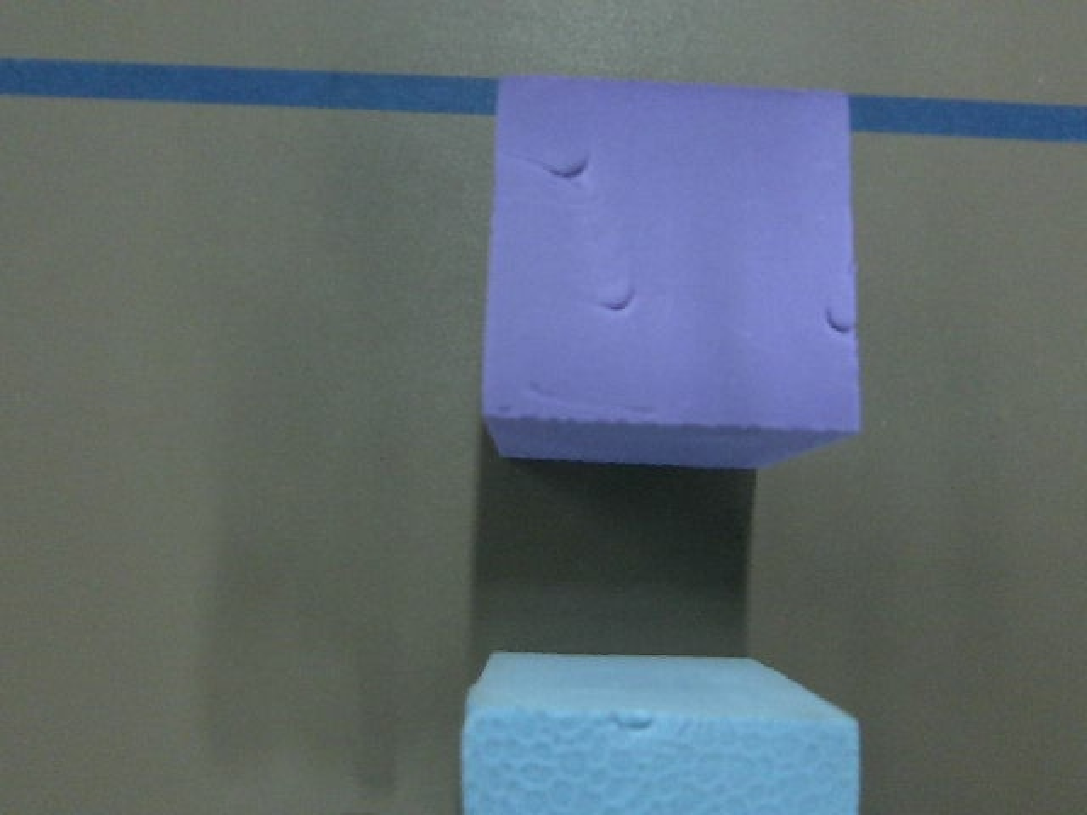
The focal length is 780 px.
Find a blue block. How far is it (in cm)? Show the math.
Position in the image: (568, 734)
Edge pixels: (462, 734), (858, 734)
Size in the image = 858 − 462 = 396 px
Physical size ≈ 6.5 cm
Depth = focal length × physical size / size in the image = 780 × 6.5 / 396 = 12.8 cm
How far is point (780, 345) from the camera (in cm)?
14.2
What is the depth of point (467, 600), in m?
0.196
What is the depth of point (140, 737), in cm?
19.2
